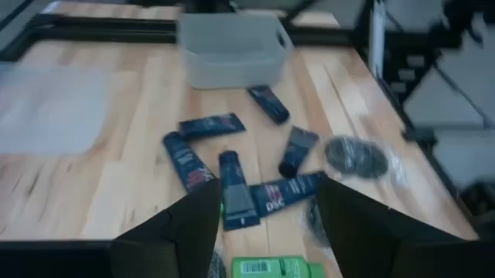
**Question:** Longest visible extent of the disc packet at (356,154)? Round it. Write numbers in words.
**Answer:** Twelve centimetres.

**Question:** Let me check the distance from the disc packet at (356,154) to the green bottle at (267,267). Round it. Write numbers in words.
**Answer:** Twenty-two centimetres.

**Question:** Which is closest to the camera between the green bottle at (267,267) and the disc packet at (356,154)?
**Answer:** The green bottle.

